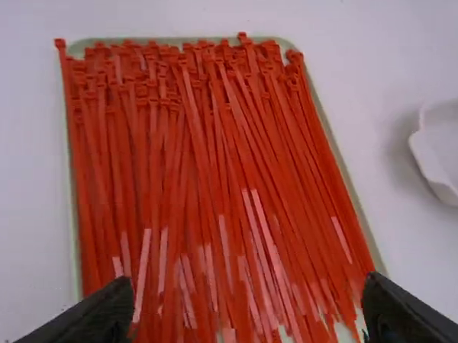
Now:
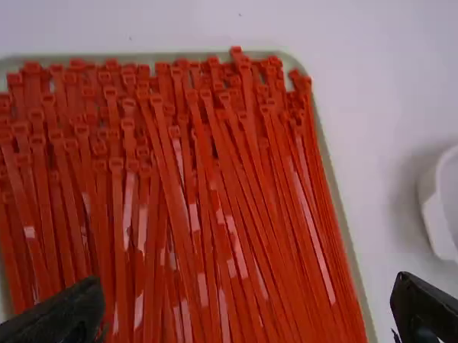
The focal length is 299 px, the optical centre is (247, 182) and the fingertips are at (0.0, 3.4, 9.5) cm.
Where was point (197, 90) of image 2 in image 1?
[213, 59]
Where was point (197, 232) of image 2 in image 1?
[213, 152]
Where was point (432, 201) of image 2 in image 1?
[417, 135]
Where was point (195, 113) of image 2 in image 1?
[212, 73]
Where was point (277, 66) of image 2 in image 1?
[275, 46]
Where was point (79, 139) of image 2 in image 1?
[128, 86]
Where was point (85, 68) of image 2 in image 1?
[133, 47]
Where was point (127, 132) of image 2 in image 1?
[161, 81]
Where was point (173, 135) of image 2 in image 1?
[195, 85]
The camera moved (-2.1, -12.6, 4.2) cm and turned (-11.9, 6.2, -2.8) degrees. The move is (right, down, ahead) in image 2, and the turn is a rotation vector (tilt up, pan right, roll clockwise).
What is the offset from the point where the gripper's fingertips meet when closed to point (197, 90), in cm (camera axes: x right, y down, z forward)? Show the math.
Same point in image 1: (213, 59)
Lens distortion: small
Corrected for the turn = (213, 59) rotated by (11.9, -6.2, 2.8) degrees = (182, -28)
Parallax in y = -28 - 90 = -118 px
Pixels from centre = -28 - 182 = -210 px
Depth = (focal length * move down - pixels from centre * move ahead) / parallax = (299 * (-12.6) - (-210) * 4.2) / (-118) = (-3767.4 - (-882)) / (-118) = -2885.4 / (-118) = 24.5 cm
Right of the camera = (x - centre x) * depth / focal length = (197 - 247) * 24.5 / 299 = -4.1 cm
Down from the camera = (y - centre y) * depth / focal length = (90 - 182) * 24.5 / 299 = -7.5 cm
Offset = (right, down, depth) - fingertips = (-4.1, -7.5, 24.5) - (0.0, 3.4, 9.5) = (-4.1, -10.9, 15.0) cm
Between the fingers? no
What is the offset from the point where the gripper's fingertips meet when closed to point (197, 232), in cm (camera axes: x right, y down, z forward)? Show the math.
Same point in image 1: (213, 152)
Lens distortion: small
Corrected for the turn = (213, 152) rotated by (11.9, -6.2, 2.8) degrees = (180, 83)
Parallax in y = 83 - 232 = -149 px
Pixels from centre = 83 - 182 = -99 px
Depth = (focal length * move down - pixels from centre * move ahead) / parallax = (299 * (-12.6) - (-99) * 4.2) / (-149) = (-3767.4 - (-415.8)) / (-149) = -3351.6 / (-149) = 22.5 cm
Right of the camera = (x - centre x) * depth / focal length = (197 - 247) * 22.5 / 299 = -3.8 cm
Down from the camera = (y - centre y) * depth / focal length = (232 - 182) * 22.5 / 299 = 3.8 cm
Offset = (right, down, depth) - fingertips = (-3.8, 3.8, 22.5) - (0.0, 3.4, 9.5) = (-3.8, 0.4, 13.0) cm
Between the fingers? no
